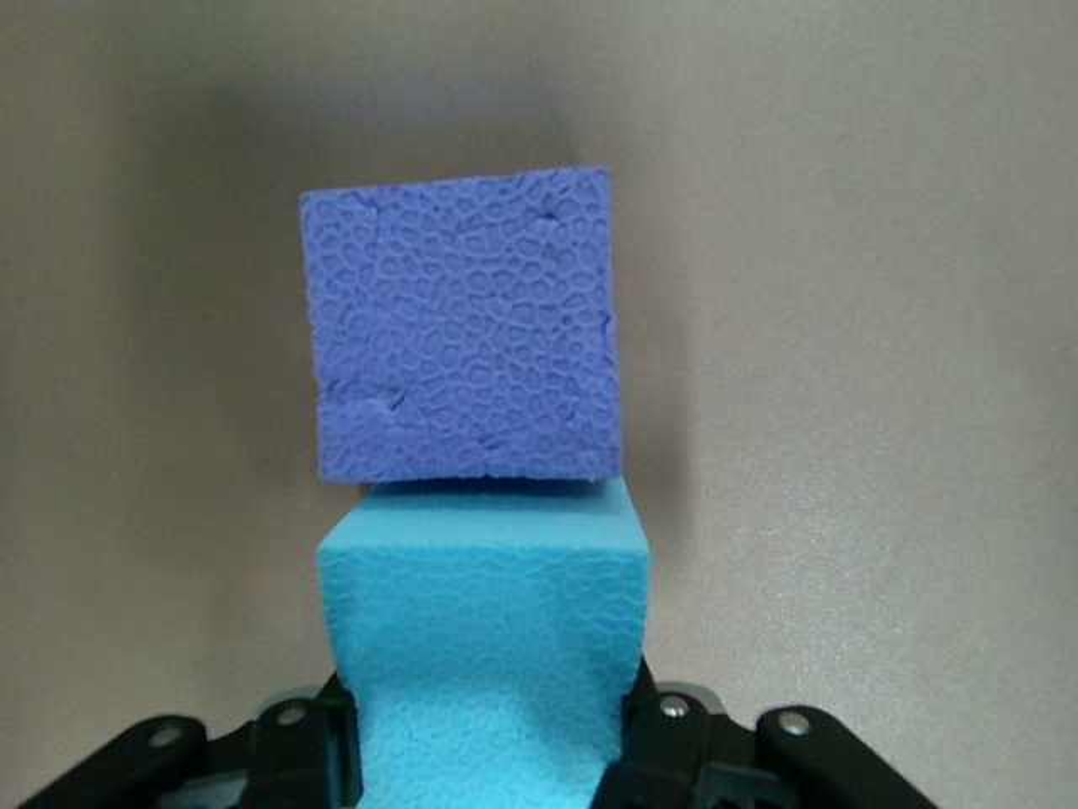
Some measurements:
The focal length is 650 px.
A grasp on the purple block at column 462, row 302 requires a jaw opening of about 6 cm.
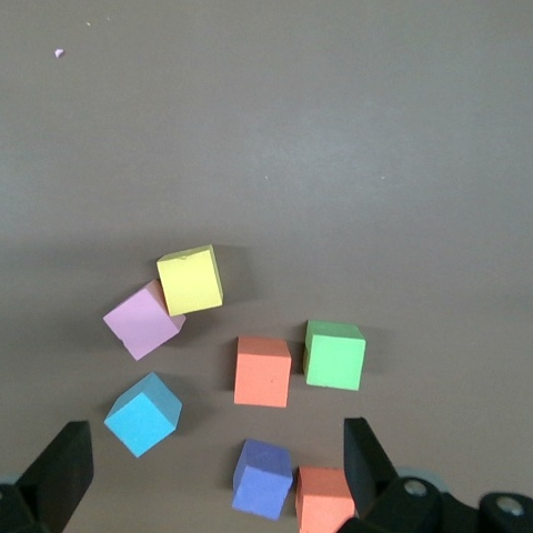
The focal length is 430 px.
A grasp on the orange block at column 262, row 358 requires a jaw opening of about 6 cm.
